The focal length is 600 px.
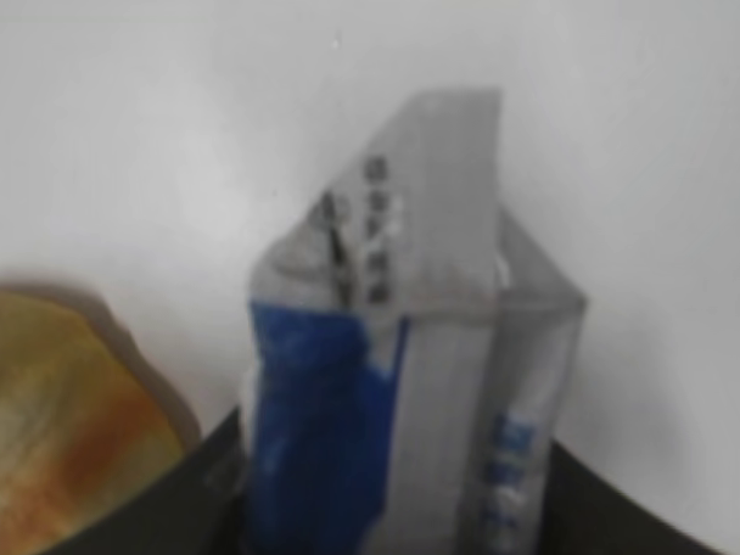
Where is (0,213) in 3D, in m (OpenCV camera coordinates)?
(-0.084, -0.015, 0.137)

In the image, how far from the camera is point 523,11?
0.14 meters

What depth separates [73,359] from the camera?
135 mm

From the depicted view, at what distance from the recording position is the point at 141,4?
0.430ft

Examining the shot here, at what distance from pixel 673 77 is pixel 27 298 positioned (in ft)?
0.52

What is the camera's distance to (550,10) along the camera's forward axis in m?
0.14

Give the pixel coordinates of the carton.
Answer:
(401, 385)

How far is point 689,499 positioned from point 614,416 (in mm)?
31

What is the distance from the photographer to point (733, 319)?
0.15m

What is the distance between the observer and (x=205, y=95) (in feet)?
0.44

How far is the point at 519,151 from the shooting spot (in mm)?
140

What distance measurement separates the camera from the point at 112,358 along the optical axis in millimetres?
143

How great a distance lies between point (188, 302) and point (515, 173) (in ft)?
0.27

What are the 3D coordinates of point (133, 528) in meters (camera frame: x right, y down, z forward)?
(-0.027, 0.028, 0.069)

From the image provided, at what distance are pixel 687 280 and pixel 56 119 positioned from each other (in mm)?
153
